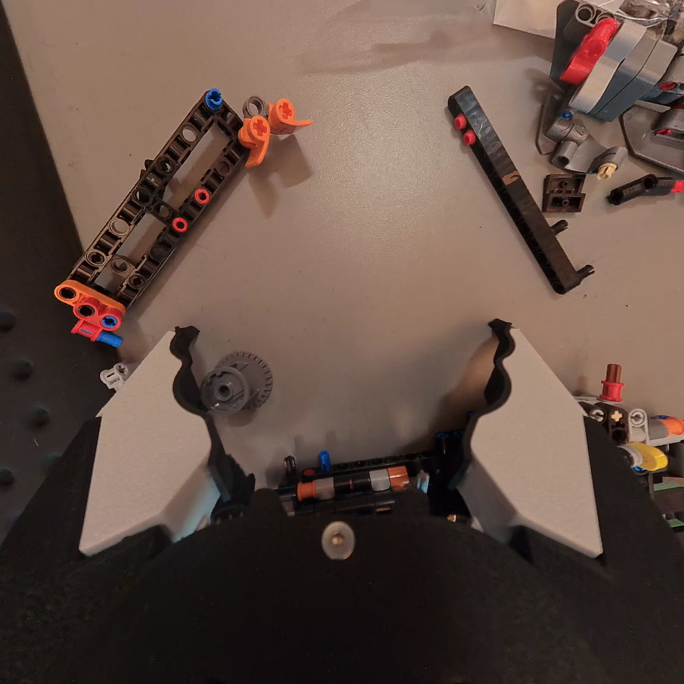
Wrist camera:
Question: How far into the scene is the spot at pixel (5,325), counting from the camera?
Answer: about 121 mm

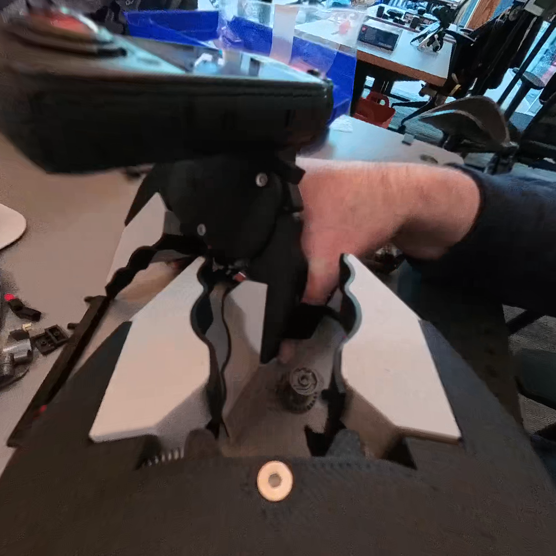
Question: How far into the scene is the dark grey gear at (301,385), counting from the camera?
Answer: about 184 mm

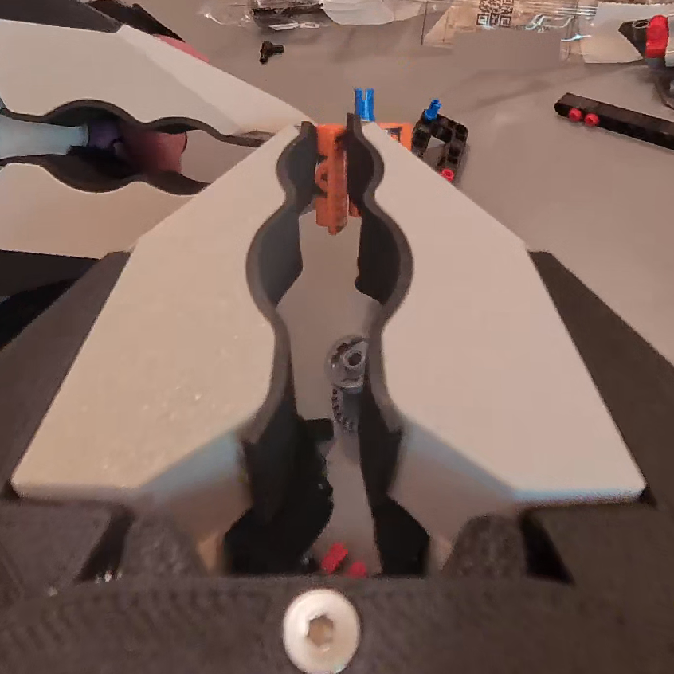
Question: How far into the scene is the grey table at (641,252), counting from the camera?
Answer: about 229 mm

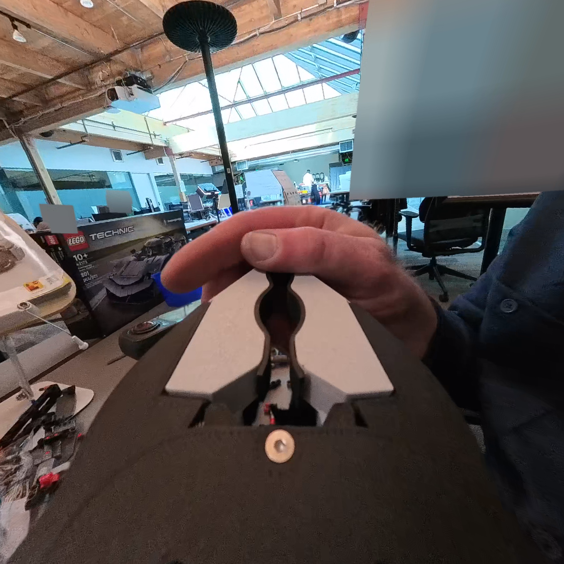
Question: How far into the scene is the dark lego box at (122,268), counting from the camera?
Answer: about 622 mm

